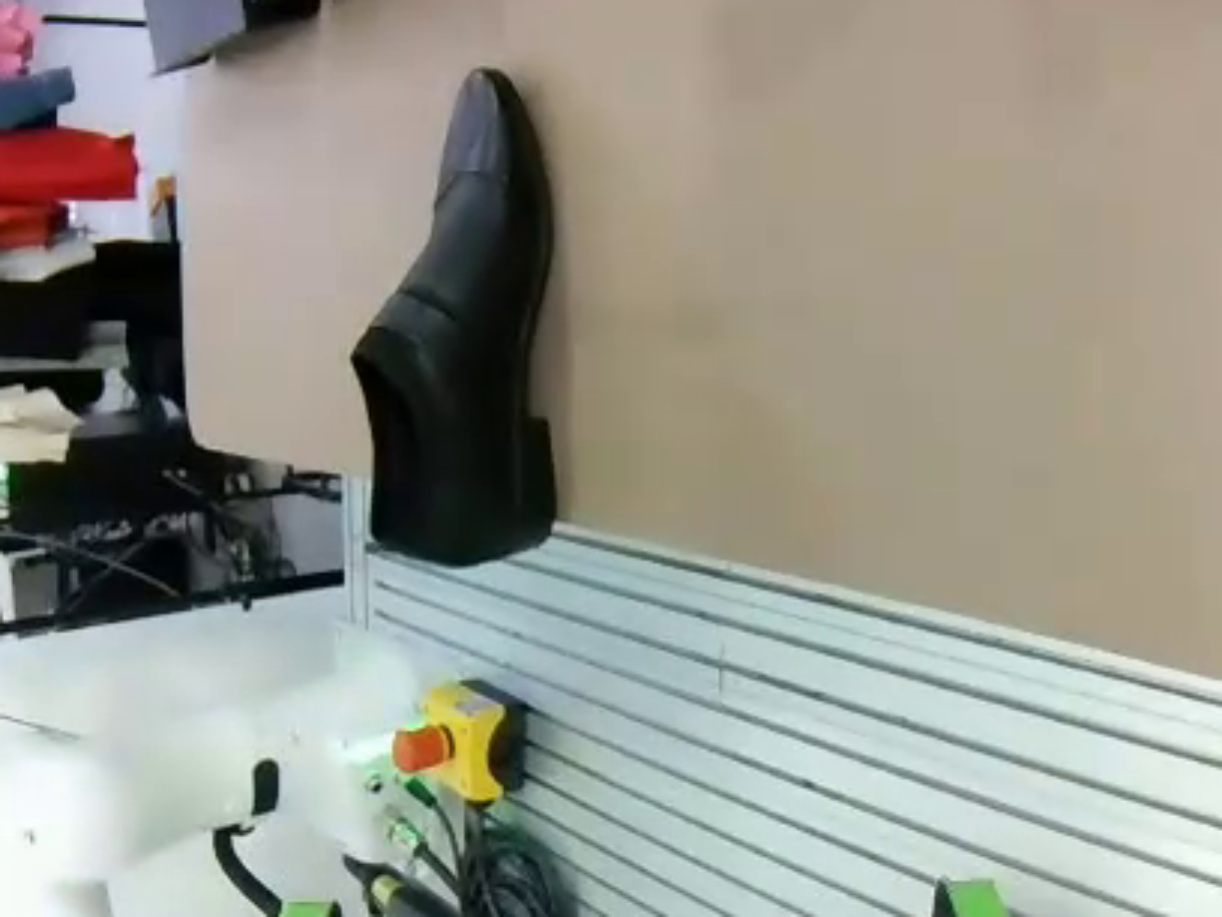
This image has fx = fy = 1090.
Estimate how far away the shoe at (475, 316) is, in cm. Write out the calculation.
Actual span: about 8.4 cm
Edges: (378, 318), (537, 316)
Apparent span = sqrt((537 - 378)^2 + (318 - 316)^2) = 159 px
Depth = focal length * actual span / apparent span = 1090 * 8.4 / 159 = 57.6 cm
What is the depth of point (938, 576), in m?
0.424
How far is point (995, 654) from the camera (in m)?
0.559
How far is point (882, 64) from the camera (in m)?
0.396
